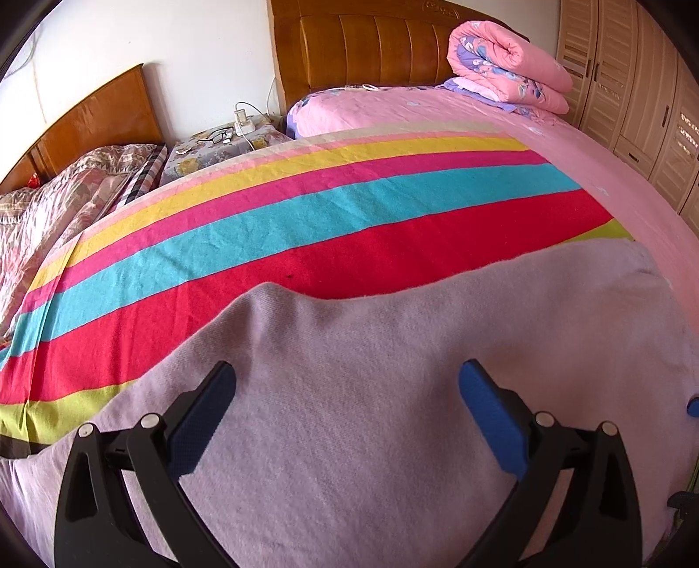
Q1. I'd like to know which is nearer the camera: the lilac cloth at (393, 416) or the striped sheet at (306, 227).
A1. The lilac cloth.

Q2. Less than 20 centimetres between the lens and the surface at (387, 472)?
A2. Yes.

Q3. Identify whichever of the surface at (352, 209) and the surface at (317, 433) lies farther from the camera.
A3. The surface at (352, 209).

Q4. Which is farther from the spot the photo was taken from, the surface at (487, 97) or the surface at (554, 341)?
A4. The surface at (487, 97).

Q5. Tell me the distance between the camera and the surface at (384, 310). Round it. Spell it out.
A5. Fourteen centimetres.

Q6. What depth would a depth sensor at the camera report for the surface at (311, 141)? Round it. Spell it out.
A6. Thirty centimetres.

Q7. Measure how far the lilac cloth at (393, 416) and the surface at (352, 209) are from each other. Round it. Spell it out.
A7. Fifteen centimetres.

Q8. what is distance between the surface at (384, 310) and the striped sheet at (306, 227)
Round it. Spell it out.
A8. Nine centimetres.

